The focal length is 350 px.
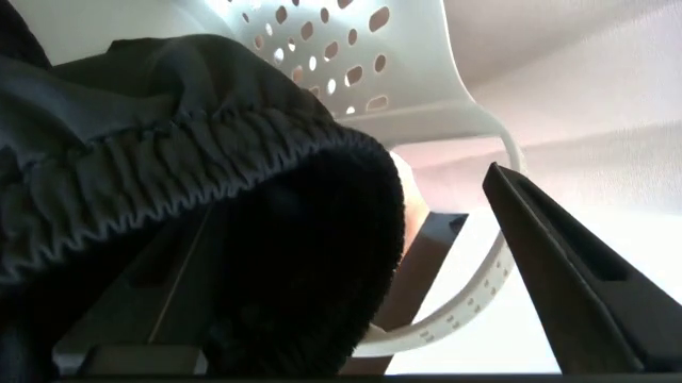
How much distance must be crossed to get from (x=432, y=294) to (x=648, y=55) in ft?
1.240

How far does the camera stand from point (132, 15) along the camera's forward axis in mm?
423

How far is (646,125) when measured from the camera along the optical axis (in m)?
0.323

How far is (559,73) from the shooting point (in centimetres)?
33.0

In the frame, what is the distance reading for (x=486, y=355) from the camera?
1.340 ft

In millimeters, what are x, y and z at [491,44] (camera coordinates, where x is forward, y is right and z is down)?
(346, 156, -149)

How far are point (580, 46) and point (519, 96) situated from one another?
81 mm

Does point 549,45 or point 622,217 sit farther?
point 622,217

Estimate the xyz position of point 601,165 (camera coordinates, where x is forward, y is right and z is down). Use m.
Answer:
(0.377, 0.293, -0.029)

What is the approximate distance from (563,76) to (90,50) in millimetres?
512

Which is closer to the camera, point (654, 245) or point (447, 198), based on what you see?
point (654, 245)

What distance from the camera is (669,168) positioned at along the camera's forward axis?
1.089 ft

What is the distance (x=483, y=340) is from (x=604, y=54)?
1.094 feet

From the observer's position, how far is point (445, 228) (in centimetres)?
58.7

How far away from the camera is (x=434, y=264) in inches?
21.81

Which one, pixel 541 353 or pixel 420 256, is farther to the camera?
pixel 420 256

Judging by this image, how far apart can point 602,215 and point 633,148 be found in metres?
0.100

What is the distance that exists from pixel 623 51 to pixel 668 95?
58 mm

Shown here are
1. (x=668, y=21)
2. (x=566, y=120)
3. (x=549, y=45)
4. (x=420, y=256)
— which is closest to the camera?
(x=668, y=21)

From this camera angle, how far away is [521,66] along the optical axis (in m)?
0.347

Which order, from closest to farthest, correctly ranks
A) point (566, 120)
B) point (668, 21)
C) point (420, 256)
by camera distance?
point (668, 21) → point (566, 120) → point (420, 256)

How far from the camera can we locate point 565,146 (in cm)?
39.4

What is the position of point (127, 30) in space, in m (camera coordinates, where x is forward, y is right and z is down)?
(0.420, -0.255, -0.197)
